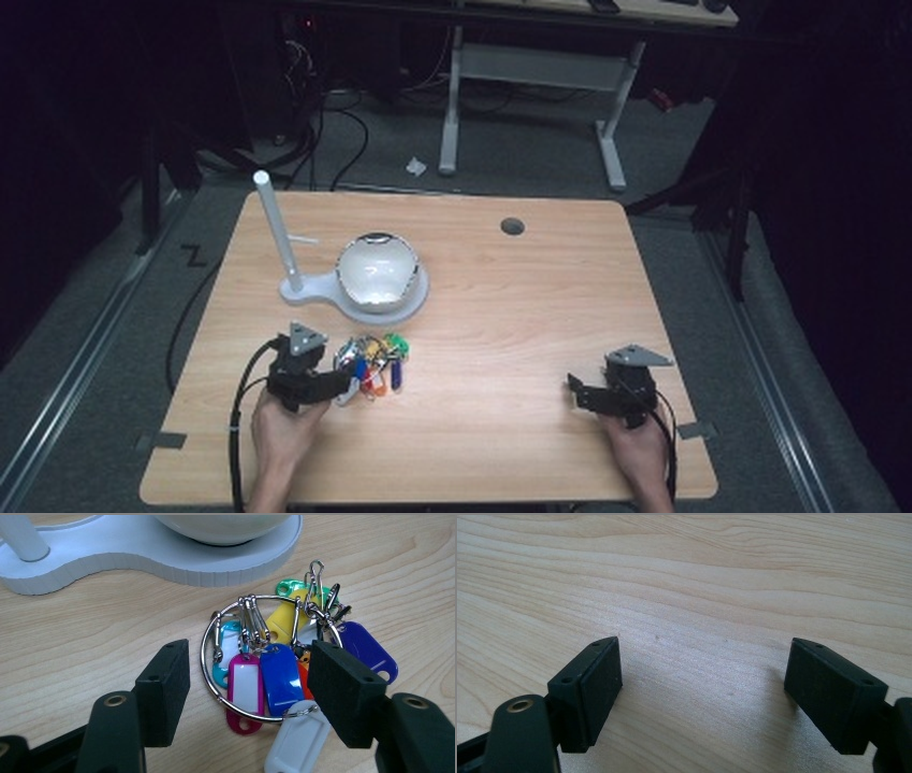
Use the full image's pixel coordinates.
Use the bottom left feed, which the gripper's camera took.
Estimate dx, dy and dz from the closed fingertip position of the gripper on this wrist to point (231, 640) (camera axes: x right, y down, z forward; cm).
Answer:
(-0.6, -0.9, 10.9)

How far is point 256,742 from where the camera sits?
0.190 meters

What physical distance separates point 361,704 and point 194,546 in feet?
0.777

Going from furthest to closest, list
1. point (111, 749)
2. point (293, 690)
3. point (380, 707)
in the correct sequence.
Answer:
point (293, 690) → point (380, 707) → point (111, 749)

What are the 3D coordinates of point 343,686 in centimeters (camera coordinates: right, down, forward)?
(4.0, 1.5, 7.8)

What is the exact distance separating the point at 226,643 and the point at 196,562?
9.5 cm

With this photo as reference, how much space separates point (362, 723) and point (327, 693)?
0.055 feet

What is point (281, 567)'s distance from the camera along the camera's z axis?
0.282 meters

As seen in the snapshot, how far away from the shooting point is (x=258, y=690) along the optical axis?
197 millimetres

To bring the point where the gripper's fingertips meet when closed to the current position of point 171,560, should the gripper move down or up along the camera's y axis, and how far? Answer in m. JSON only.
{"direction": "up", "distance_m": 0.095}

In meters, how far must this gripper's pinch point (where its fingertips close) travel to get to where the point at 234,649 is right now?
0.106

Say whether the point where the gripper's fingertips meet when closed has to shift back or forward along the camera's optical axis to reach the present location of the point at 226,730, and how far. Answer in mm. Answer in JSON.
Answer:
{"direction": "forward", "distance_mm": 80}

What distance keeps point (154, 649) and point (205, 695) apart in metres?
0.067

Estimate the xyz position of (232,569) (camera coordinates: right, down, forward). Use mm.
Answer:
(6, -78, 245)

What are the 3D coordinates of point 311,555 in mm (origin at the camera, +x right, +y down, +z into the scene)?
(110, -113, 297)

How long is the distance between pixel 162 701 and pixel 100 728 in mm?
20

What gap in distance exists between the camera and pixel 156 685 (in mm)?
72

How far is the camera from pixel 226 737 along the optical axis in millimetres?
190

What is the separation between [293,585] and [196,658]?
0.449 ft

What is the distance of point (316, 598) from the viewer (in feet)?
0.814

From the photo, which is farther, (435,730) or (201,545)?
(201,545)

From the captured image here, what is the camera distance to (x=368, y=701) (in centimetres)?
7.1

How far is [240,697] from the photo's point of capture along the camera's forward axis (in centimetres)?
19.4

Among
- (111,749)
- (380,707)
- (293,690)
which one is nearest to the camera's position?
(111,749)

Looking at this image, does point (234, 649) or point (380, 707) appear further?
point (234, 649)

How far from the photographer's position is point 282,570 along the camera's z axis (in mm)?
280

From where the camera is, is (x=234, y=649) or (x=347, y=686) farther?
(x=234, y=649)
